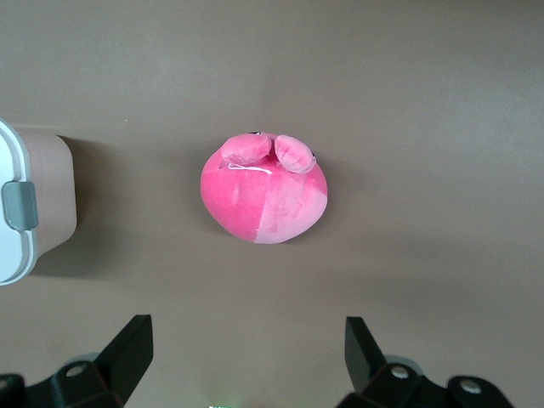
Question: Would sliding the lid a little leftward in the image bring it nearer to the toy?
Answer: no

Question: If the lid should be pushed toward the toy, do the fingers go on its left or right side in the camera image?
Answer: left

